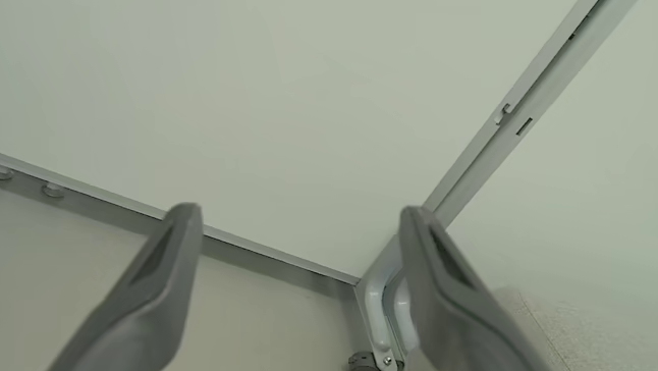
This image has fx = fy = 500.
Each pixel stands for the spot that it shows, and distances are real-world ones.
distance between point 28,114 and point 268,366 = 21 in
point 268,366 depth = 31 in
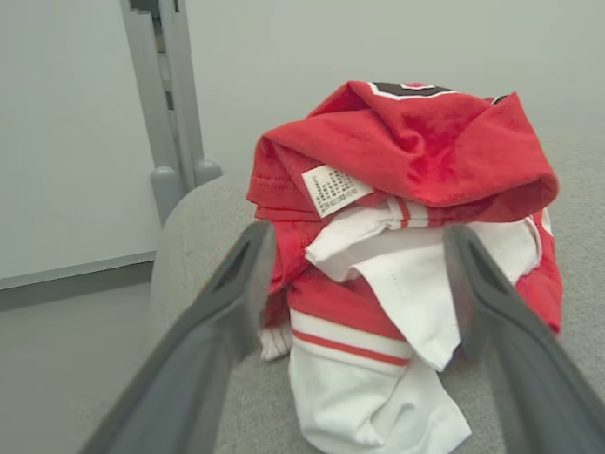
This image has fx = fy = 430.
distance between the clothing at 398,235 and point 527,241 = 3 in
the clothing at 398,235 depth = 8 in
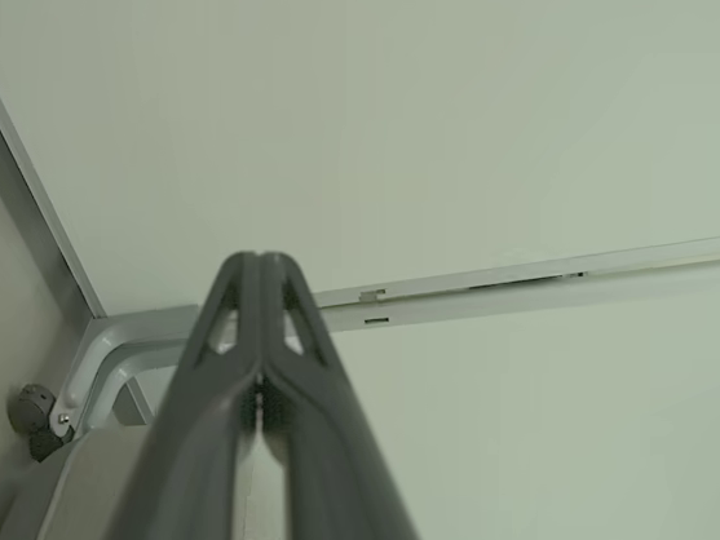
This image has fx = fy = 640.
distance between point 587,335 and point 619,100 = 14 in
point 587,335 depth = 39 in
